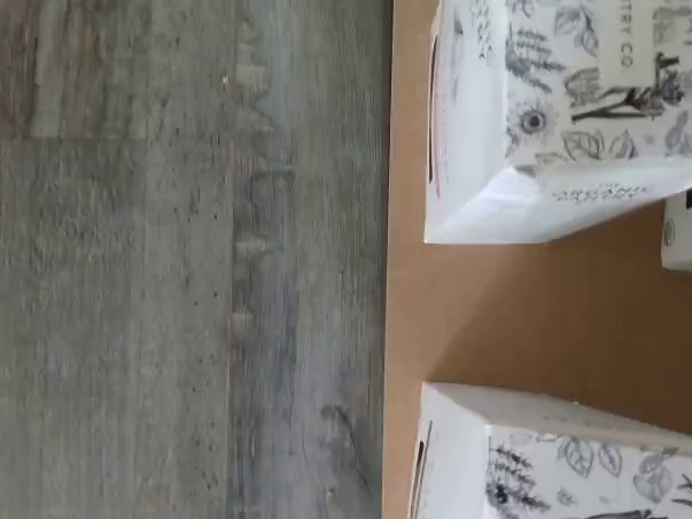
- Could you estimate how far the bottom shelf at pixel [498, 315] is from the camera?
- 36.1 centimeters.
- How far back is the spot at [245, 318] relative to the spot at [410, 349], as seen by the camera?
- 6.9 centimeters farther.
- At what distance from the camera does the spot at [414, 212] appear?
- 36.8 centimeters from the camera.
- How far is the spot at [102, 137] from me, looking through this camera?
- 43.8 centimeters.
- Estimate depth: the spot at [175, 62].
- It's roughly 44.4 centimeters from the lens.
